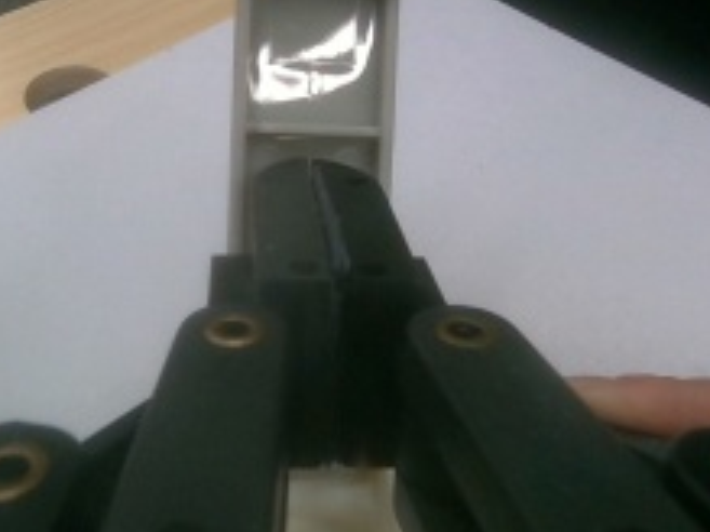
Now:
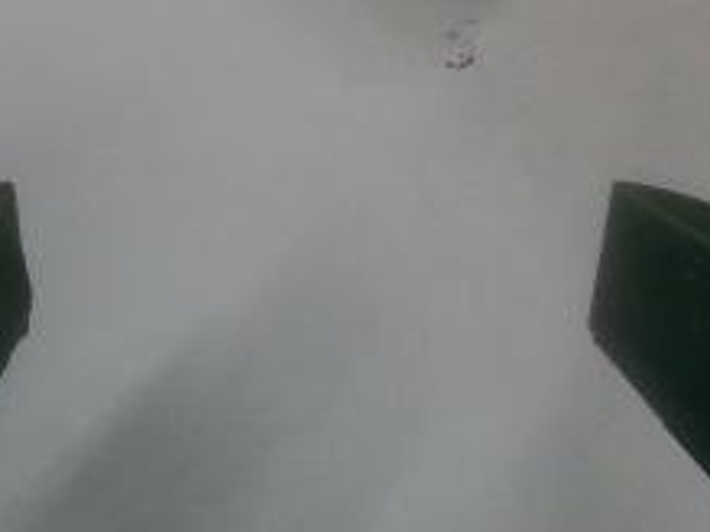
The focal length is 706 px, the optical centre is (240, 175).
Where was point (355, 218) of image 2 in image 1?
out of view
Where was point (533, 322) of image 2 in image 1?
out of view
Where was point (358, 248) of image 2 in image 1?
out of view
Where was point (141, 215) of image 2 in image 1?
out of view
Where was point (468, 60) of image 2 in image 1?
out of view
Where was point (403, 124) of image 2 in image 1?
out of view
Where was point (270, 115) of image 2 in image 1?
out of view
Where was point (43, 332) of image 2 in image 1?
out of view
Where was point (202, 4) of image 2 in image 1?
out of view
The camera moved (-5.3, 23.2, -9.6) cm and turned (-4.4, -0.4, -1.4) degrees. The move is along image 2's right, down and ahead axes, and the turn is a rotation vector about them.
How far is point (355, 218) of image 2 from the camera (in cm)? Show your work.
Match in image 1: out of view, so can't triangulate
Depth ≈ 18.1 cm
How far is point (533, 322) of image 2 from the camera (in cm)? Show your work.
Match in image 1: out of view, so can't triangulate
Depth ≈ 16.8 cm
